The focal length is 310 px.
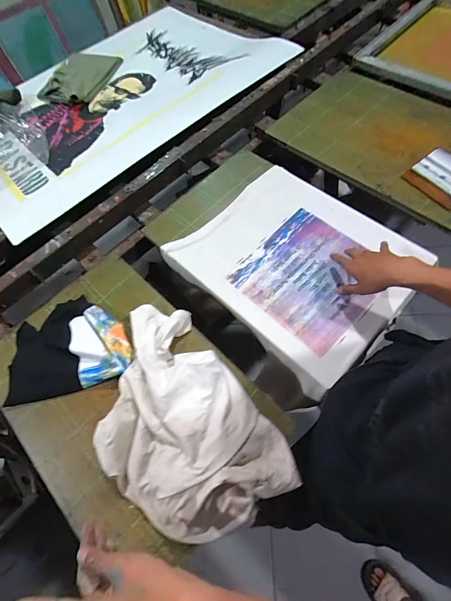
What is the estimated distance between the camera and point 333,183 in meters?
1.311

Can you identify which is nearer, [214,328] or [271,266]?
[271,266]

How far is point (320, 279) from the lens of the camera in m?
0.680

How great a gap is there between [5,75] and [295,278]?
2.548 metres

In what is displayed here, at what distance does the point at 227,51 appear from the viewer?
103.9cm

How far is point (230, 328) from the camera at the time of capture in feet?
4.748

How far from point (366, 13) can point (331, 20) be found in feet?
0.364

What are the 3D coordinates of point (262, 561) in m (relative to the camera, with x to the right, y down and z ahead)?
(0.149, 1.038, 1.227)

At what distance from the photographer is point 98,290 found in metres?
0.737

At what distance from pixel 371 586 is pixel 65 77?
7.090 ft

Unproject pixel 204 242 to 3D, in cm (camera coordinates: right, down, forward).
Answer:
(-5.2, -14.1, 75.7)

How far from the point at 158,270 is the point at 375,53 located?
3.662 ft

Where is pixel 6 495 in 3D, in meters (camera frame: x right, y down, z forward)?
(-0.733, 0.654, 1.033)

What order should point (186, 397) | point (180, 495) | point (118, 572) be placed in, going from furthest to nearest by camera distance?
point (186, 397) → point (180, 495) → point (118, 572)

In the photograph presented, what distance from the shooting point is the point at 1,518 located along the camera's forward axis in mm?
988

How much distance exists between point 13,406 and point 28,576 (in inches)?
46.51

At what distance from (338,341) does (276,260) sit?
0.741 ft

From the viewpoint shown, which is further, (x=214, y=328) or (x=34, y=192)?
(x=214, y=328)

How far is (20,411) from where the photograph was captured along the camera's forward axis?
62.4cm

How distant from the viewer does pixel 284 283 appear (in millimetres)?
684

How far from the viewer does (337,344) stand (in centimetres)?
61.4

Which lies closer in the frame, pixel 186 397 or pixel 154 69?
pixel 186 397

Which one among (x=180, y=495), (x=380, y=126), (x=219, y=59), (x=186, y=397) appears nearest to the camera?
(x=180, y=495)
